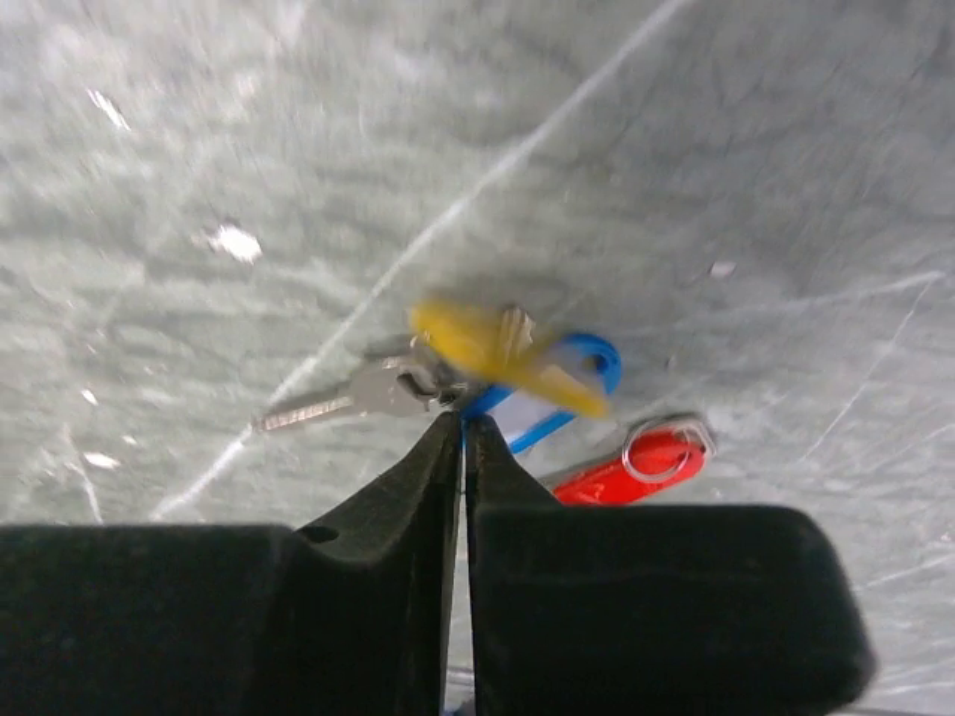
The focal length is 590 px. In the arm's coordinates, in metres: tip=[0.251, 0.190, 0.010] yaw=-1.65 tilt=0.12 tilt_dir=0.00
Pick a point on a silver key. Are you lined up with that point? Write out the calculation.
Silver key: pixel (393, 387)
Where the gripper would land: (476, 409)
Error right in the image ≈ -0.020 m
Error up in the image ≈ 0.009 m
Image right, in the arm's axes = (cos(yaw), sin(yaw)) = (cos(-1.65), sin(-1.65)) = (-0.079, -0.997)
Image up, in the arm's axes = (-sin(yaw), cos(yaw)) = (0.997, -0.079)
Move = error right × image right + error up × image up = -0.020 × (-0.079, -0.997) + 0.009 × (0.997, -0.079) = (0.011, 0.019) m
New position = tip + move = (0.251, 0.190) + (0.011, 0.019) = (0.262, 0.209) m
Distance to move = √(0.011² + 0.019²) = 0.022 m
Lined up (within 0.02 m)? 0.022 ≥ 0.02, so no
